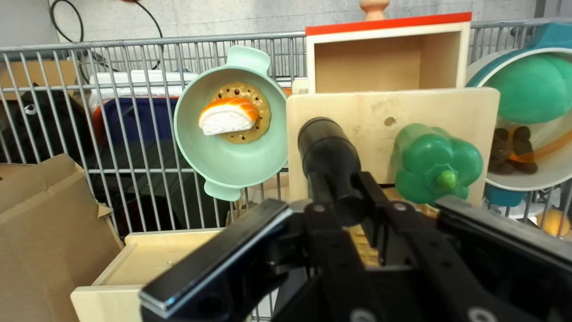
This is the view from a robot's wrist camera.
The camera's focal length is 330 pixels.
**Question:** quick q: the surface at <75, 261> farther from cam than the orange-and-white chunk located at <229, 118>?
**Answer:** yes

